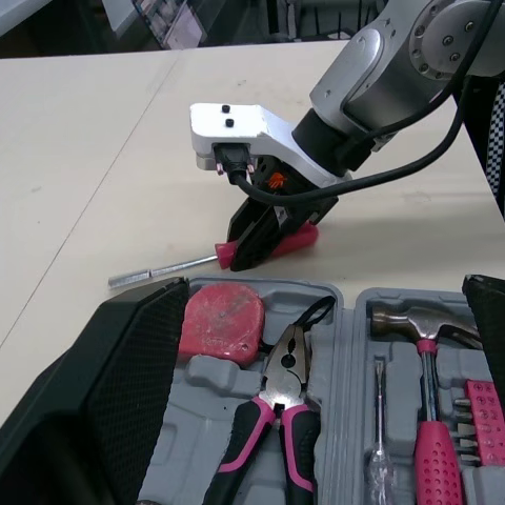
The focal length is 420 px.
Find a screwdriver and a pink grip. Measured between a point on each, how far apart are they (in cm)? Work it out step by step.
Screwdriver: pixel (304, 237), depth ≈ 33.5 cm
Pink grip: pixel (438, 478), depth ≈ 20.3 cm
Difference across the image ≈ 13.9 cm
Depth difference = 33.5 - 20.3 = 13.2 cm
Total distance = √(difference across the image² + depth difference²) = √(13.9² + 13.2²) = 19.2 cm
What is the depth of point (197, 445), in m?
0.23
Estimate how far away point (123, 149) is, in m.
0.48
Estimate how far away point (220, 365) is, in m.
0.26
